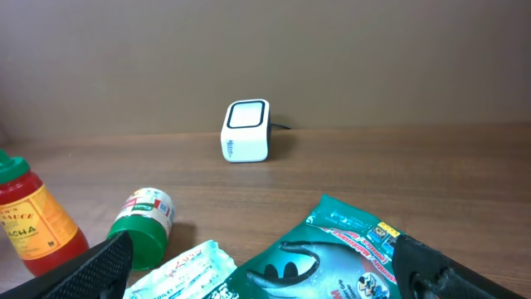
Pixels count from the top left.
Operator: Give the along-axis distance from the fingertip plane to the sauce bottle. No need to be exact.
Robot: 150 millimeters.
Operator: What's the depth to the white barcode scanner? No need to be exact.
Robot: 502 millimeters.
Operator: What is the distance that the fingertips are from the teal wipes packet at (327,262)? No need to be exact.
Robot: 197 millimeters.
Operator: Fingertips to the green-lidded jar: how far? No need to be exact.
Robot: 261 millimeters.
Operator: On which side, left or right, of the fingers is the sauce bottle?
Robot: Left.
Operator: Right or left: which way to slide the gripper toward the white barcode scanner?
Robot: Left.
